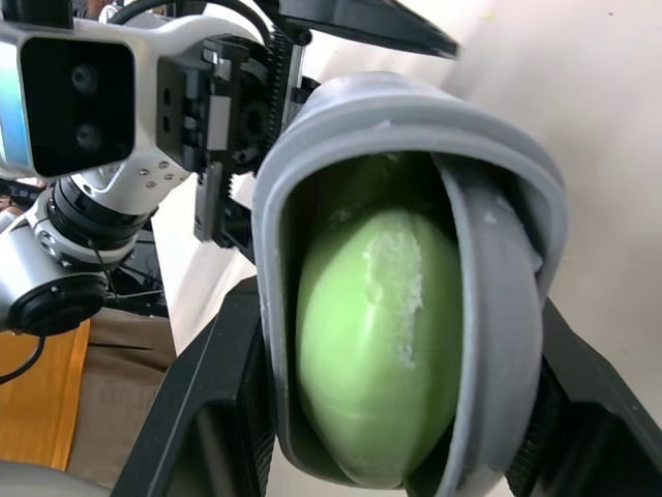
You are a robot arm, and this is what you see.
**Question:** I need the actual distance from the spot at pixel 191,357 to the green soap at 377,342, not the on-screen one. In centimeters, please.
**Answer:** Estimated: 2.9 cm.

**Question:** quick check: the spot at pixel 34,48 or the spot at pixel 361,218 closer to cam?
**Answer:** The spot at pixel 361,218, it seems.

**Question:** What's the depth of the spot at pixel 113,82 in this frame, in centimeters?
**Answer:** I'd estimate 13.4 cm.

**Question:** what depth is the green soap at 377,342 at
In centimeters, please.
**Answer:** It's roughly 5.3 cm from the lens.

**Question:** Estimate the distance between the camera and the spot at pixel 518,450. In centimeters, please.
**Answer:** The camera is 6.4 cm from the spot at pixel 518,450.

